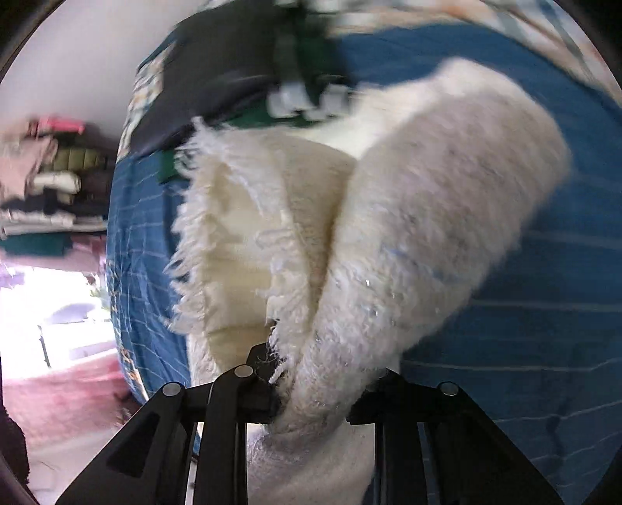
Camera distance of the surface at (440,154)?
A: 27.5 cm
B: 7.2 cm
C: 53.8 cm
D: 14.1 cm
B
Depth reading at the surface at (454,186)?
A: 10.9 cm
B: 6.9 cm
B
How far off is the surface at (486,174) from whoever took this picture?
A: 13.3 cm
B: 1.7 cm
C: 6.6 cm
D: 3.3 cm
C
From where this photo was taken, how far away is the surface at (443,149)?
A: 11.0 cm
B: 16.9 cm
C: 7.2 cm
C
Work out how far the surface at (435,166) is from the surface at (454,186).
1.0 cm
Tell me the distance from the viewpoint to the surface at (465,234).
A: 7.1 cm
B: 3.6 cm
A
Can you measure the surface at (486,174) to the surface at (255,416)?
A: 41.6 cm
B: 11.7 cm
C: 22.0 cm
B
